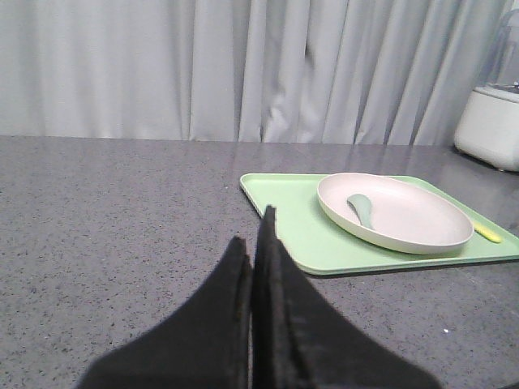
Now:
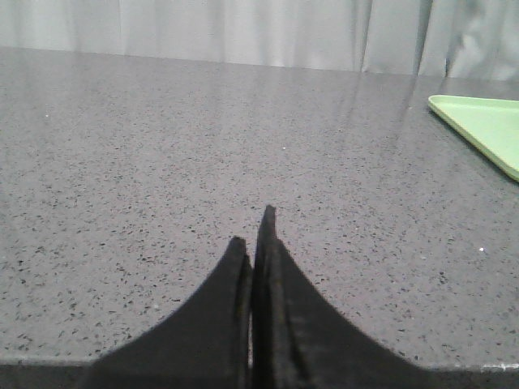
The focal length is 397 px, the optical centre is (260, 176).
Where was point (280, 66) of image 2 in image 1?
[107, 138]
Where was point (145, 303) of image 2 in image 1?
out of view
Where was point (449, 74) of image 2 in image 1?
[264, 140]
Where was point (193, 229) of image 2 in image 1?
out of view
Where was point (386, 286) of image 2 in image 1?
out of view
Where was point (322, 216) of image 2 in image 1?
hidden
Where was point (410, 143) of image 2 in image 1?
[220, 233]
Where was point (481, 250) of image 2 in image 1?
hidden
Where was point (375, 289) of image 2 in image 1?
out of view
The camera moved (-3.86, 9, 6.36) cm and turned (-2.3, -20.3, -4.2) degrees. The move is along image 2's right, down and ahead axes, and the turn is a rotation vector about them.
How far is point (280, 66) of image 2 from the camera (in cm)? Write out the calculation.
In image 1: (107, 138)
Lens distortion: small
Corrected for the turn = (107, 138) rotated by (2.3, 20.3, 4.2) degrees = (258, 119)
Disparity in y = 119 - 66 = 53 px
Pixels from centre = 119 - 176 = -57 px
Depth = (focal length * move down - pixels from centre * move ahead) / disparity = (397 * 9 - (-57) * 6.36) / 53 = (3573 - (-362.52)) / 53 = 3935.52 / 53 = 74.3 cm
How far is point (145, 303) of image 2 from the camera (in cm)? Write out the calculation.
In image 1: out of view, so can't triangulate
Estimated depth: about 20.1 cm
